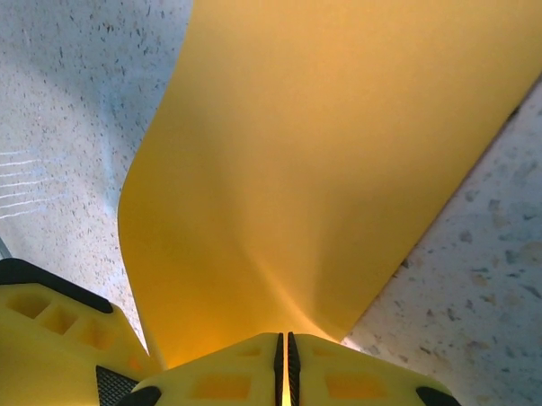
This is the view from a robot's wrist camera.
Operator: Camera view: the sheet at (333,162) left or right of the gripper?
A. right
B. left
Robot: A.
Operator: Compute the up-down displacement of the sheet at (333,162) from the gripper's pointing axis in the end effector's frame.
A. down by 4.6 centimeters
B. up by 4.6 centimeters
Robot: B.
Operator: Tell me the distance from the camera to the sheet at (333,162).
A. 4.9 centimeters
B. 8.7 centimeters
Robot: B.
